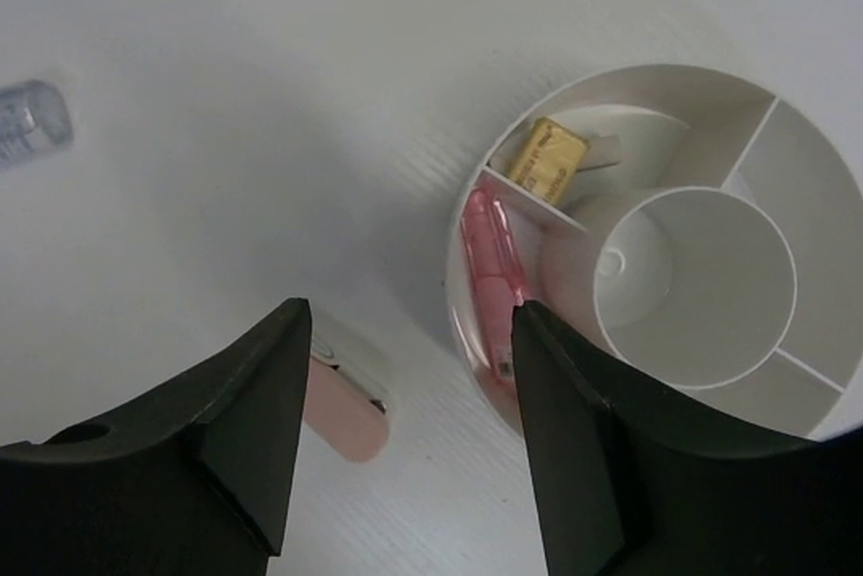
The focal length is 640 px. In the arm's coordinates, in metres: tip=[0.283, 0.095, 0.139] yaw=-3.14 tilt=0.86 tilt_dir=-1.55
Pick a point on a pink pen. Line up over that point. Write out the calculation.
Pink pen: pixel (497, 272)
Spot straight below the gripper: (420, 271)
Gap right in the picture ≈ 0.028 m
Gap up in the picture ≈ 0.005 m
Picture right, in the arm's axes = (cos(yaw), sin(yaw)) = (cos(-3.14), sin(-3.14)) = (-1.000, -0.002)
Picture up, in the arm's axes = (-sin(yaw), cos(yaw)) = (0.002, -1.000)
Move = gap right * picture right + gap up * picture up = 0.028 * (-1.000, -0.002) + 0.005 * (0.002, -1.000) = (-0.028, -0.005) m
Goal = tip + move = (0.283, 0.095) + (-0.028, -0.005) = (0.255, 0.090) m
Distance to move = sqrt((-0.028)^2 + (-0.005)^2) = 0.028 m
Lined up before moving (within 0.02 m)? 0.028 >= 0.02, so no
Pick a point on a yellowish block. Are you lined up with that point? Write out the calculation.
Yellowish block: pixel (550, 156)
Spot straight below the gripper: (420, 271)
Gap right in the picture ≈ 0.050 m
Gap up in the picture ≈ 0.048 m
Picture right, in the arm's axes = (cos(yaw), sin(yaw)) = (cos(-3.14), sin(-3.14)) = (-1.000, -0.002)
Picture up, in the arm's axes = (-sin(yaw), cos(yaw)) = (0.002, -1.000)
Move = gap right * picture right + gap up * picture up = 0.050 * (-1.000, -0.002) + 0.048 * (0.002, -1.000) = (-0.050, -0.048) m
Goal = tip + move = (0.283, 0.095) + (-0.050, -0.048) = (0.233, 0.047) m
Distance to move = sqrt((-0.050)^2 + (-0.048)^2) = 0.069 m
Lined up (within 0.02 m)? 0.069 >= 0.02, so no
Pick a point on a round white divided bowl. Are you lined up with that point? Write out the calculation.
Round white divided bowl: pixel (722, 205)
Spot straight below the gripper: (420, 271)
Gap right in the picture ≈ 0.094 m
Gap up in the picture ≈ 0.027 m
Picture right, in the arm's axes = (cos(yaw), sin(yaw)) = (cos(-3.14), sin(-3.14)) = (-1.000, -0.002)
Picture up, in the arm's axes = (-sin(yaw), cos(yaw)) = (0.002, -1.000)
Move = gap right * picture right + gap up * picture up = 0.094 * (-1.000, -0.002) + 0.027 * (0.002, -1.000) = (-0.094, -0.027) m
Goal = tip + move = (0.283, 0.095) + (-0.094, -0.027) = (0.189, 0.068) m
Distance to move = sqrt((-0.094)^2 + (-0.027)^2) = 0.098 m
Lined up (within 0.02 m)? 0.098 >= 0.02, so no
